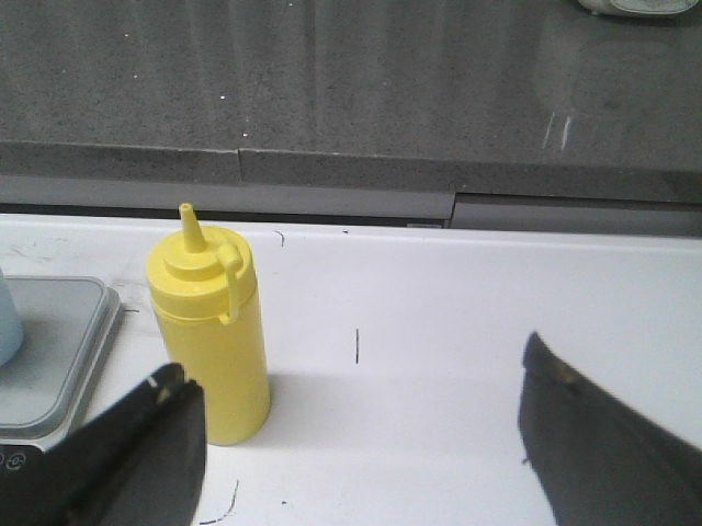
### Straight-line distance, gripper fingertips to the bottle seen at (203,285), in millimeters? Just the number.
196

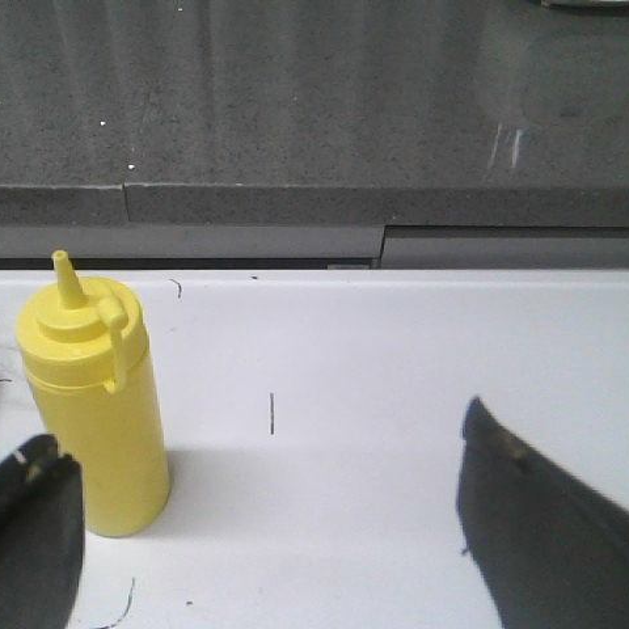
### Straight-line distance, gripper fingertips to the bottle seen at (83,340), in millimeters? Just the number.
197

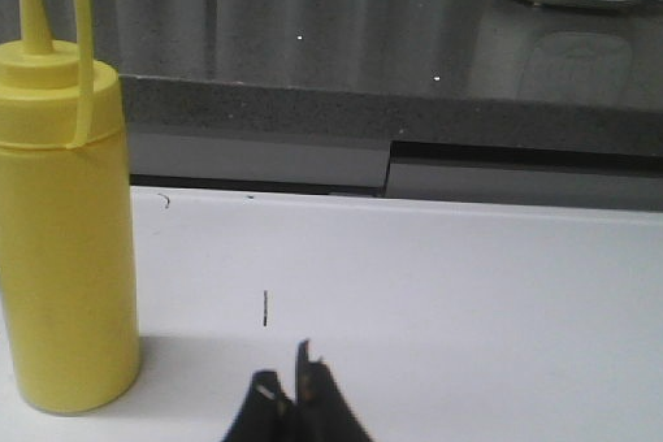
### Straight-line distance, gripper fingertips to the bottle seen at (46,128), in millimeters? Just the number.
172

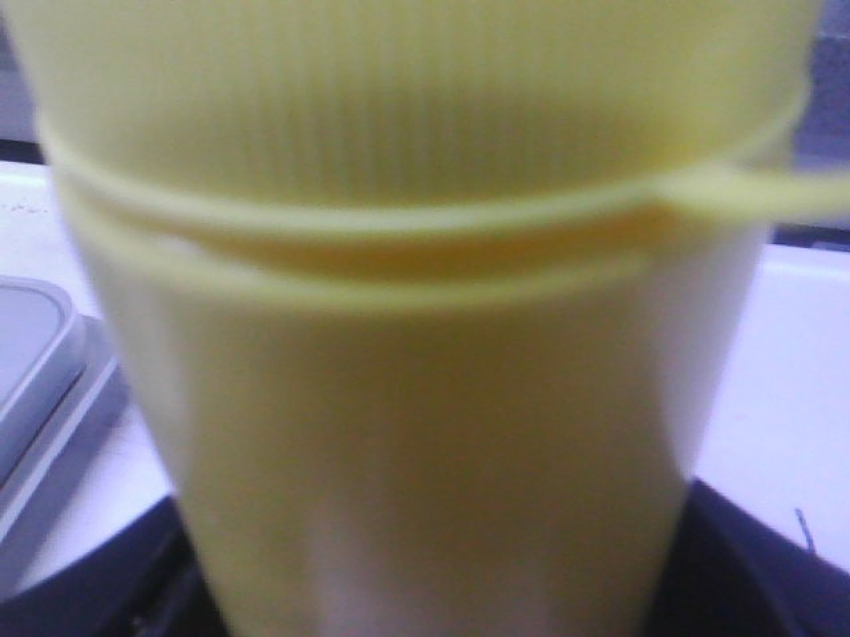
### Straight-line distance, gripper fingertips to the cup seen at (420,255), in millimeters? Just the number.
48

